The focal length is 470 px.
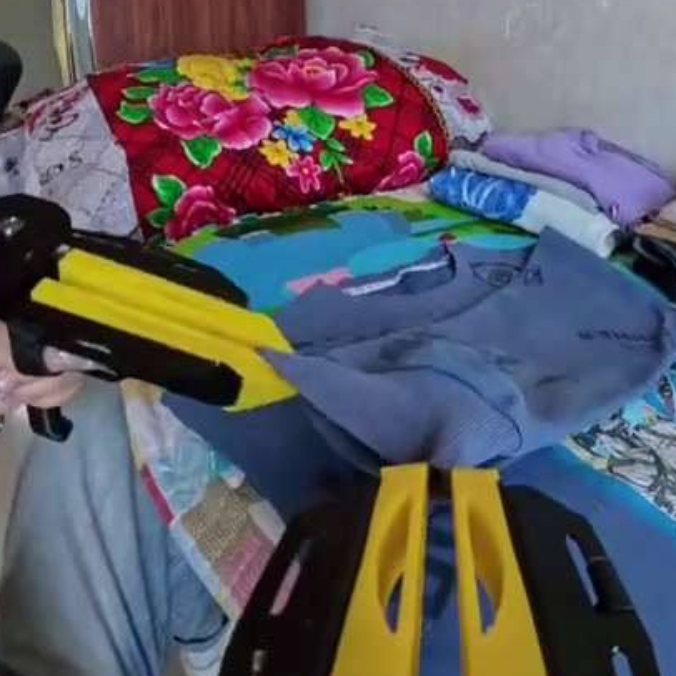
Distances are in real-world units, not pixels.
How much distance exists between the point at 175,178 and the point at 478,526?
735mm

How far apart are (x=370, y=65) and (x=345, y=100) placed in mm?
136

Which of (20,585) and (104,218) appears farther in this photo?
(104,218)

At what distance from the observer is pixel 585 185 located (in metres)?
0.637

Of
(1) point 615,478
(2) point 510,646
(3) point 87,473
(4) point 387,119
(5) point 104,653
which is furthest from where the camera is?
(4) point 387,119

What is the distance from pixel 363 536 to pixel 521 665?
0.134ft

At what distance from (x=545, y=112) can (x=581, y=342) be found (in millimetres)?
739

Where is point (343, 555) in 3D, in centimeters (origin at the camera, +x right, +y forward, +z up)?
(0.0, 8.3, -4.1)

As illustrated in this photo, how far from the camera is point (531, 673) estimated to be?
0.053 m

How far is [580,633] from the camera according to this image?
0.187 feet

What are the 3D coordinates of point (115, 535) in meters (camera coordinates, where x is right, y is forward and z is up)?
(-0.223, 0.406, -0.173)

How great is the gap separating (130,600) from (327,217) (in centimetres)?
60.3

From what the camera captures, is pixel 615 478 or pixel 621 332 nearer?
pixel 615 478

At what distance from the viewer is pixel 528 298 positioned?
48.9cm

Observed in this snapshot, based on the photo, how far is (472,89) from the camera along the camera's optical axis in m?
0.995

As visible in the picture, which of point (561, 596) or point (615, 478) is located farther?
point (615, 478)

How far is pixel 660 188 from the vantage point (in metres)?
0.657

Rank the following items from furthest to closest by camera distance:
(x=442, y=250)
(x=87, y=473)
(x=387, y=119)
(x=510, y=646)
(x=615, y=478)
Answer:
(x=387, y=119)
(x=442, y=250)
(x=87, y=473)
(x=615, y=478)
(x=510, y=646)

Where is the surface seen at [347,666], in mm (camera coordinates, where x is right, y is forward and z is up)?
(0, 60, -50)

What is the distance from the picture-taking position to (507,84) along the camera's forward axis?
3.186 ft

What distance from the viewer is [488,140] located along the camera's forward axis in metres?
0.805

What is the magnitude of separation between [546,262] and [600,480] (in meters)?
0.367

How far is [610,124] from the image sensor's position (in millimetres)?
805
